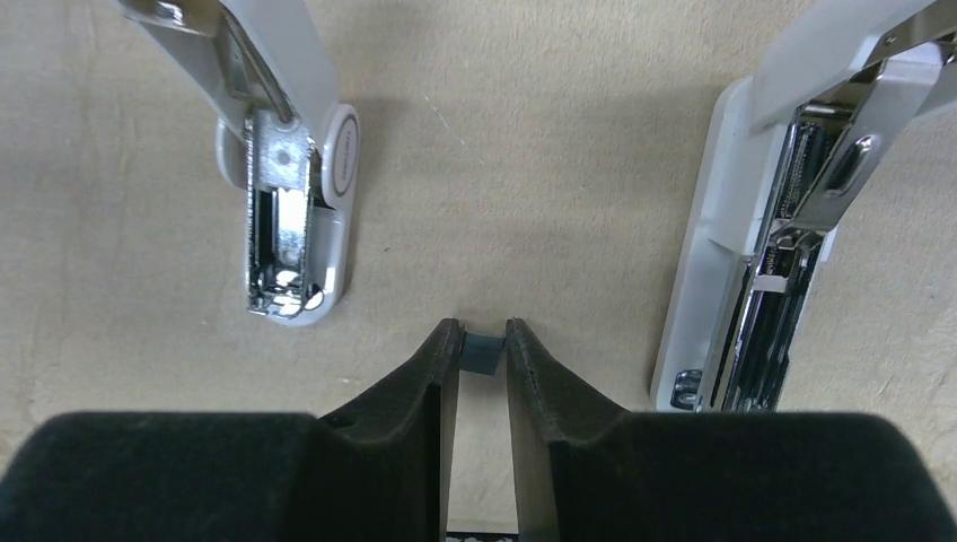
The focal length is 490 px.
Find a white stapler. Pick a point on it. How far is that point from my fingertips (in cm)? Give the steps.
Where the fingertips would meet: at (482, 329), depth ~ 15.0 cm
White stapler: at (244, 45), depth ~ 7.9 cm
Forward = object depth - fingertip depth = 7.9 - 15.0 = -7.1 cm
Right of the fingertips ~ -3.8 cm
Down from the fingertips ~ -5.3 cm
Distance = sqrt(forward**2 + right**2 + down**2) = sqrt((-7.1)**2 + (-3.8)**2 + (-5.3)**2) = 9.6 cm
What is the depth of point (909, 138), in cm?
13.5
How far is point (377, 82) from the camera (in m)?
0.13
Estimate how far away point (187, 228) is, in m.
0.14
